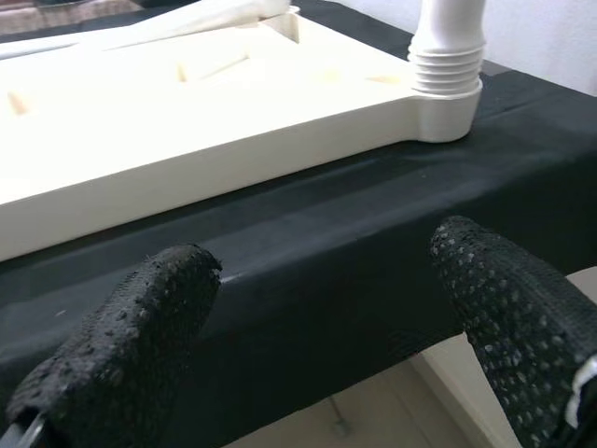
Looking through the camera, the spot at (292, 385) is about 21.0 cm away.
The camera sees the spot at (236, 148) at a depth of 22.6 cm.
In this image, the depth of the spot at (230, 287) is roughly 18.0 cm.
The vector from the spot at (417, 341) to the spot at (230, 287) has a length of 12.7 cm.
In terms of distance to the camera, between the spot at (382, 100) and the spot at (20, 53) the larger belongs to the spot at (20, 53).
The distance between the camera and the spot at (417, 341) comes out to 23.5 cm.
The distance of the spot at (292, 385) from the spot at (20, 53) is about 42.8 cm.
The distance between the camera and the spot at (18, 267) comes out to 20.1 cm.
